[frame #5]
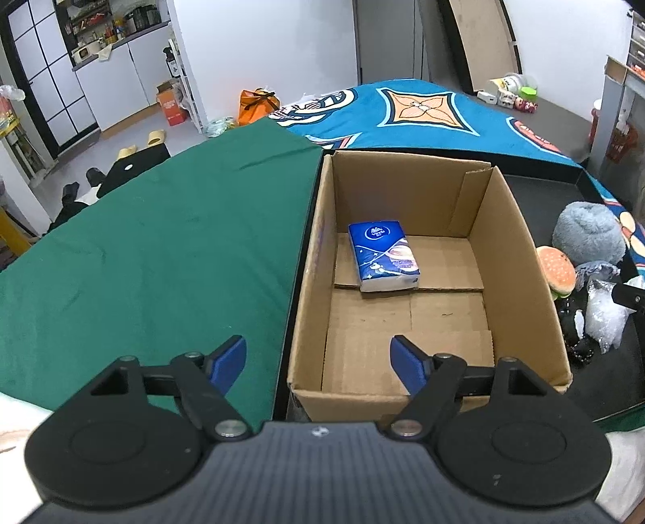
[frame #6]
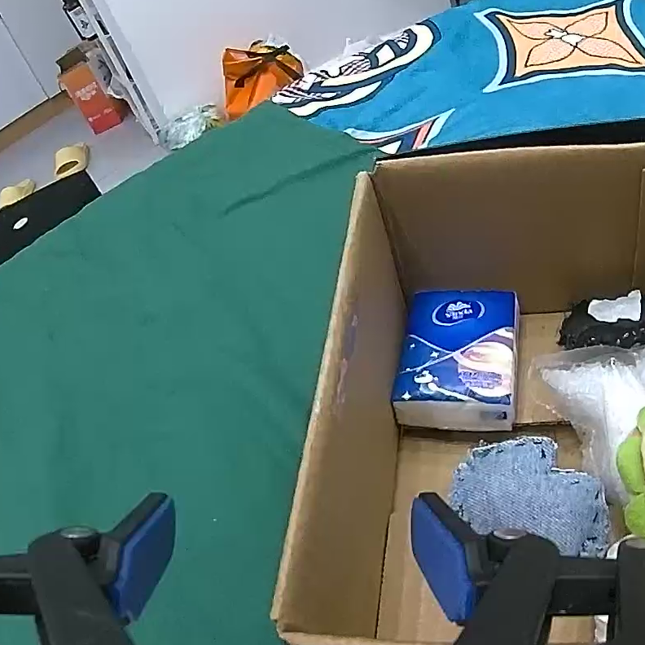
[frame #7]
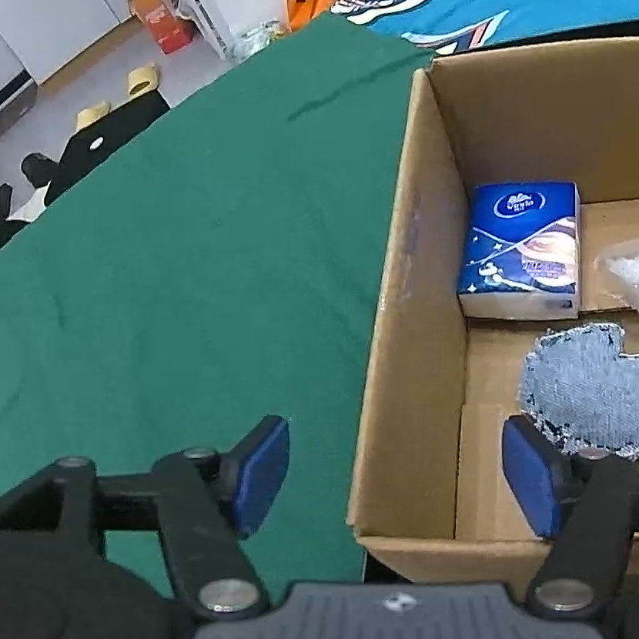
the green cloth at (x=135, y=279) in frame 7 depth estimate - 408 mm
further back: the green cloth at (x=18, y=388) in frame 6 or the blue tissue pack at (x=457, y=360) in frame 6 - the green cloth
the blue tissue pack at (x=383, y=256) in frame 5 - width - 51 mm
